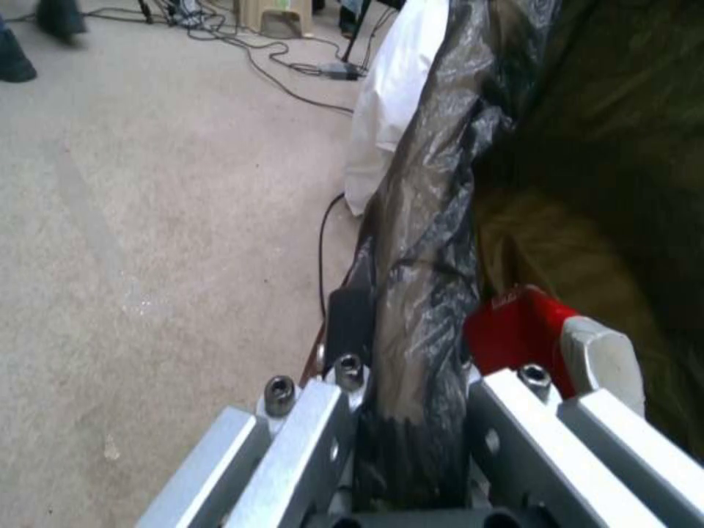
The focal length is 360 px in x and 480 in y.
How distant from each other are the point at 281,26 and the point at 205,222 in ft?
3.708

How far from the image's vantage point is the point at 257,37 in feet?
4.881

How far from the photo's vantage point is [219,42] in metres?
1.350

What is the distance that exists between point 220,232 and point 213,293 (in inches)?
5.24

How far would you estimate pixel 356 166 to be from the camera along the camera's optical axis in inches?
29.06

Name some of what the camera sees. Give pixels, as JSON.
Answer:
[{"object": "red cup", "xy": [521, 333]}, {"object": "crinkled dark bag liner", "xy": [422, 293]}]

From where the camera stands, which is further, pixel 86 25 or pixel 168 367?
pixel 86 25

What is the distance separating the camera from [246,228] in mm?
735

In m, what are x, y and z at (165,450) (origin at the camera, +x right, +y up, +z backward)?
(-0.227, -0.170, -0.436)

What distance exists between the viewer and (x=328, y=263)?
715 millimetres

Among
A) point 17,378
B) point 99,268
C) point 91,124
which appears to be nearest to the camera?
point 17,378

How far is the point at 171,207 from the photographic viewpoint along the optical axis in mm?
728

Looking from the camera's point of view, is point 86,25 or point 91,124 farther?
point 86,25

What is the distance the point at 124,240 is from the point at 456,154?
2.273ft

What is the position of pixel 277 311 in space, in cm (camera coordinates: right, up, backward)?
(-12.3, -5.8, -61.2)

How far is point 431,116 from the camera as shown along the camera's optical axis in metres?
0.126

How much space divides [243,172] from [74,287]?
394mm

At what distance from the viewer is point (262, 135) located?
980 millimetres
